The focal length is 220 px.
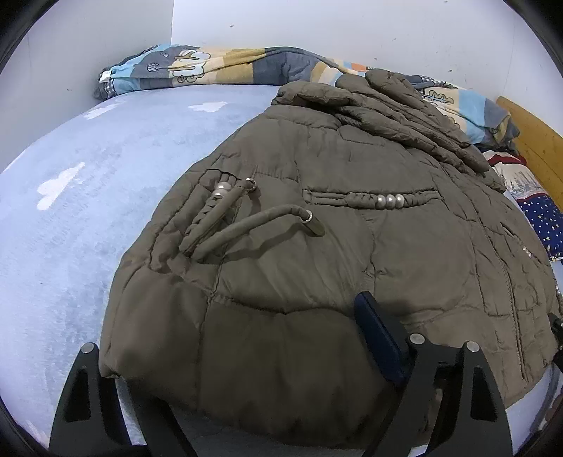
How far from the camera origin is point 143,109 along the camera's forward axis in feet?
1.11

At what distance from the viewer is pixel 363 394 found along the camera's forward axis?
0.06 m

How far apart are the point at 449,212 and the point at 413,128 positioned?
17.2 centimetres

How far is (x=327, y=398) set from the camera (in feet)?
0.20

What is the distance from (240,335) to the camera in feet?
0.25

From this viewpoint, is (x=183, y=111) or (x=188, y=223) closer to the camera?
(x=188, y=223)

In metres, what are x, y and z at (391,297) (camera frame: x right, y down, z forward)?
(0.059, 0.033, 0.100)

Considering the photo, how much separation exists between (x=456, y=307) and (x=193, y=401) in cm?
14.2

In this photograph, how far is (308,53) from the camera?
0.48 meters

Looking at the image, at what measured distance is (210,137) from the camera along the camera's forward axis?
0.765 feet

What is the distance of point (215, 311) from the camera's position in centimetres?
8.2

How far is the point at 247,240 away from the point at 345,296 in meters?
0.06

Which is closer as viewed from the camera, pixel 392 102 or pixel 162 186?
pixel 162 186

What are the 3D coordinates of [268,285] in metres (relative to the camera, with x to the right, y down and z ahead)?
(-0.005, 0.022, 0.094)

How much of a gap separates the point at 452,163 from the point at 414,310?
0.29m

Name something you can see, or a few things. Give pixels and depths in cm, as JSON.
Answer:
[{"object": "patterned quilt", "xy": [211, 67], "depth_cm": 48.1}]

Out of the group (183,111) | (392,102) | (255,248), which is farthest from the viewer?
(183,111)

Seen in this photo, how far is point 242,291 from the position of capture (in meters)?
0.09
